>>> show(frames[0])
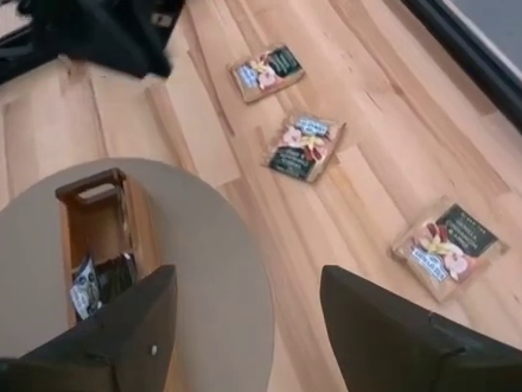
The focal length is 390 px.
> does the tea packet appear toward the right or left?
right
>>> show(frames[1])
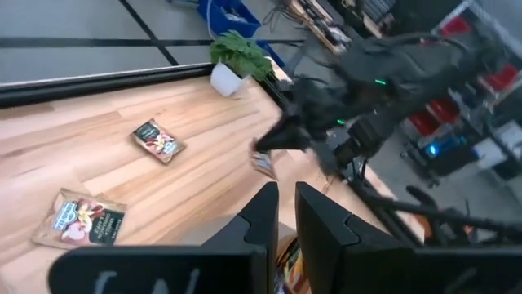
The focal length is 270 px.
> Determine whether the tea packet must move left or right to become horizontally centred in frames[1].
right
